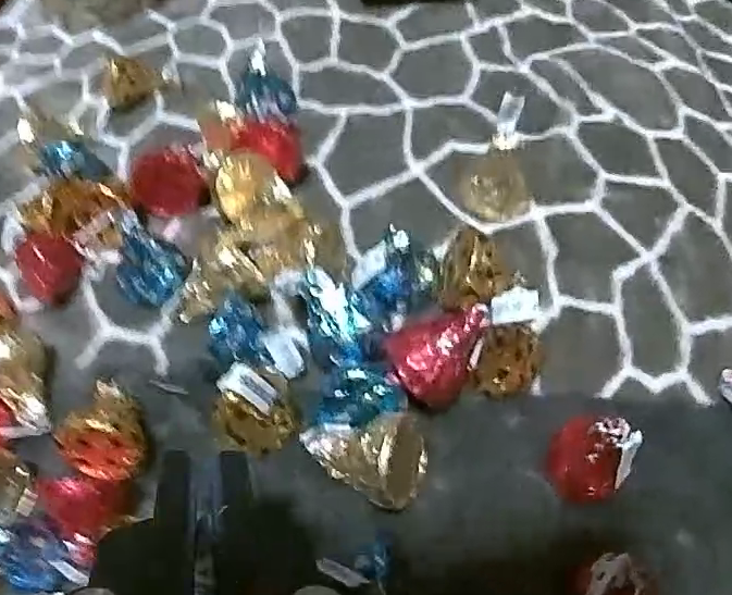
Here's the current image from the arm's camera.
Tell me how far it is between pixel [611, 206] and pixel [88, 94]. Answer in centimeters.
19.5

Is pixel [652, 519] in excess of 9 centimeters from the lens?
Yes.

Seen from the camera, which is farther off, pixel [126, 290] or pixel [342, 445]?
pixel [126, 290]

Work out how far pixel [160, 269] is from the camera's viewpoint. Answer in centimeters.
18.1

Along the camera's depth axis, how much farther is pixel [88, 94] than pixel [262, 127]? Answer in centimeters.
4.2

